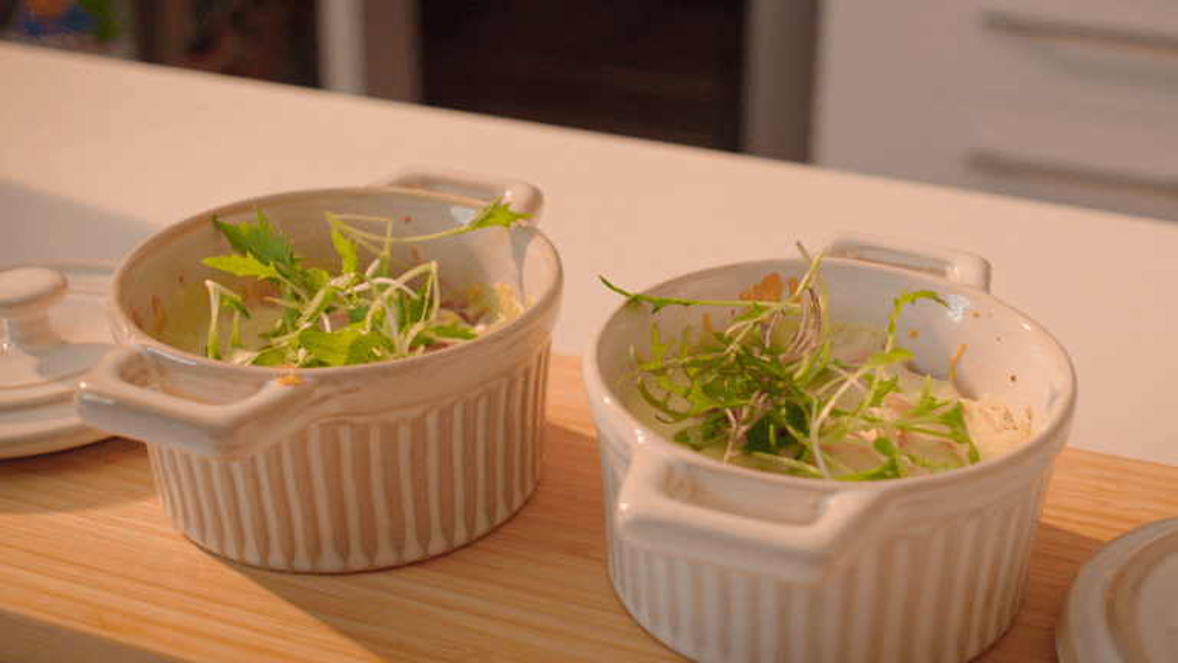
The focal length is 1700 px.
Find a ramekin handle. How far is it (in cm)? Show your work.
Pixel: (730, 530)
Endpoints: (617, 508), (868, 536)
Apparent span = sqrt((868 - 617)^2 + (536 - 508)^2) = 253 px
True span ≈ 4.9 cm
Distance = focal length * true span / apparent span = 1700 * 4.9 / 253 = 32.9 cm
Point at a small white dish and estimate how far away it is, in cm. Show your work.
Pixel: (335, 419)
Endpoints: (86, 419), (546, 355)
Apparent span = sqrt((546 - 86)^2 + (419 - 355)^2) = 464 px
True span ≈ 11.3 cm
Distance = focal length * true span / apparent span = 1700 * 11.3 / 464 = 41.4 cm
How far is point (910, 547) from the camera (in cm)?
35.9
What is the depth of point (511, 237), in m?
0.458
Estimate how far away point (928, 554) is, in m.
0.362
